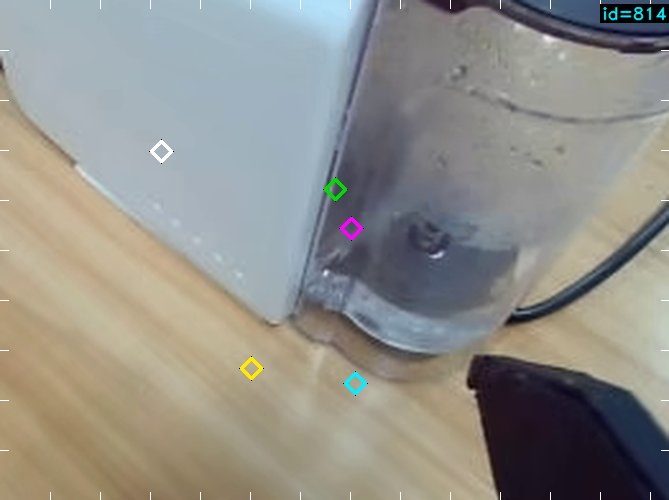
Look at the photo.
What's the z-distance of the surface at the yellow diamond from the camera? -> About 30.9 cm
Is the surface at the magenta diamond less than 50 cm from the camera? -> Yes
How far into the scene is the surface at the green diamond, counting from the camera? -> About 25.4 cm
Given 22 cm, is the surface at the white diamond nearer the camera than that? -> No
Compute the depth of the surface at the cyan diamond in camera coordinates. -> About 31.3 cm
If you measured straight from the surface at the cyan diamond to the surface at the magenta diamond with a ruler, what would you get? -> About 7.9 cm
